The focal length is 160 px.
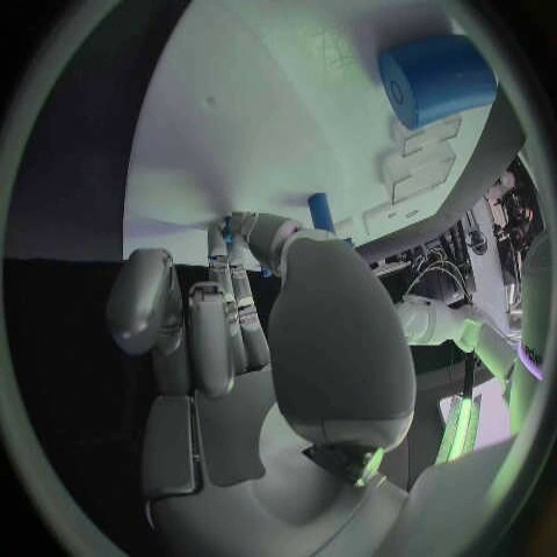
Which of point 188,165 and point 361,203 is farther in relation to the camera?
point 361,203

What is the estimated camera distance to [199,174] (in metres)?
0.077

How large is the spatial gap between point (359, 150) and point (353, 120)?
2.6 cm

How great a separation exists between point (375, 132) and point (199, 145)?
11.1 cm

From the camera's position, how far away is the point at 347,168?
107 mm

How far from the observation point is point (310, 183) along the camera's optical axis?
0.362ft

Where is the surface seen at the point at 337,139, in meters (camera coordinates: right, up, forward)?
(0.040, 0.071, 0.081)

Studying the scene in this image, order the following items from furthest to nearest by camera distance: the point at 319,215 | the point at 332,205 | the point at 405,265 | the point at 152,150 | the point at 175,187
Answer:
the point at 405,265 > the point at 332,205 > the point at 319,215 > the point at 175,187 > the point at 152,150

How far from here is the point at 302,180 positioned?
0.106 m

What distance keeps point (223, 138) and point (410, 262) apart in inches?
70.66

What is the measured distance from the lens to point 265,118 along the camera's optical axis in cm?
6.1

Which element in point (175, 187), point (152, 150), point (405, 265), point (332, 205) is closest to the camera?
point (152, 150)

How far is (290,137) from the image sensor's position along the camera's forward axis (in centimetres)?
7.4

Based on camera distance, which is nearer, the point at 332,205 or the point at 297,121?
the point at 297,121

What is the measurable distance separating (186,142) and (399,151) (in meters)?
0.141

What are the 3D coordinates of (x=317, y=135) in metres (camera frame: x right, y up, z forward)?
(0.025, 0.068, 0.076)

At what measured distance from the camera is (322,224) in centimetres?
11.3

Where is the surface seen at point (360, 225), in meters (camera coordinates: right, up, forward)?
(0.126, 0.061, 0.205)

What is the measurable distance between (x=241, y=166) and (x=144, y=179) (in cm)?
5.8

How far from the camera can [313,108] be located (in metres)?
0.062

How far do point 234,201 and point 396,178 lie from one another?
0.132 metres

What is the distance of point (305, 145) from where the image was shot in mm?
81

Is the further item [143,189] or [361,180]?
[361,180]
